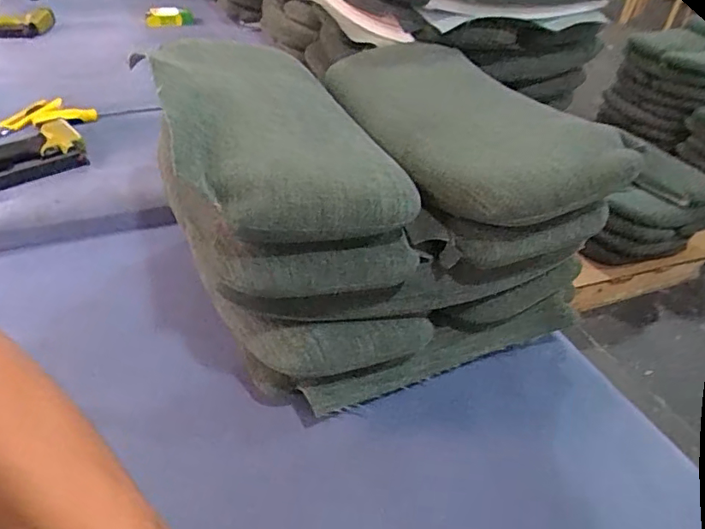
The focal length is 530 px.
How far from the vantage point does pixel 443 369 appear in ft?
2.13

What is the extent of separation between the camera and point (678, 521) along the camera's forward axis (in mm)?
532

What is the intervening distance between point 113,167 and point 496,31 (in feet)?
2.23

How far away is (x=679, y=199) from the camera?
66.56 inches

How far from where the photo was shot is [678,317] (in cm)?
186.4

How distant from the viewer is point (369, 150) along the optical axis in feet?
1.80

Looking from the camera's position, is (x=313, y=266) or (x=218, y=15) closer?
(x=313, y=266)

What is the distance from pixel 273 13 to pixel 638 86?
4.443ft

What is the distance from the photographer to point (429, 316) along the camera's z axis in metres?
0.59

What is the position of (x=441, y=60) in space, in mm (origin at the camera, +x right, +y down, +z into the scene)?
(121, -278, 727)

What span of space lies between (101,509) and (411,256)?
0.33 meters

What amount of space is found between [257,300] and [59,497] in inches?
9.28

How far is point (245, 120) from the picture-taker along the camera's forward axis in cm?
54.2

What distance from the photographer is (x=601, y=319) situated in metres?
1.83

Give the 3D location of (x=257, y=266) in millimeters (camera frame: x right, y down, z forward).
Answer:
(-81, 2, 455)

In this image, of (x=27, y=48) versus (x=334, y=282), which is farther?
(x=27, y=48)

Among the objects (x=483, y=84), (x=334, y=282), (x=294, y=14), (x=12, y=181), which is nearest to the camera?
(x=334, y=282)

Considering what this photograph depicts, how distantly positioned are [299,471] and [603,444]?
347 mm

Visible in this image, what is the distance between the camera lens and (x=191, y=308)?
28.48 inches

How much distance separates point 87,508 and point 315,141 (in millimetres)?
366

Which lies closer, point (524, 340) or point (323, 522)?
point (323, 522)

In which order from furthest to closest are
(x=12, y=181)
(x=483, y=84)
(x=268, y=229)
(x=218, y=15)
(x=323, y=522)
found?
1. (x=218, y=15)
2. (x=12, y=181)
3. (x=483, y=84)
4. (x=323, y=522)
5. (x=268, y=229)

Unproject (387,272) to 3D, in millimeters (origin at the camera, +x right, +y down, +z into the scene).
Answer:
(32, 8, 494)
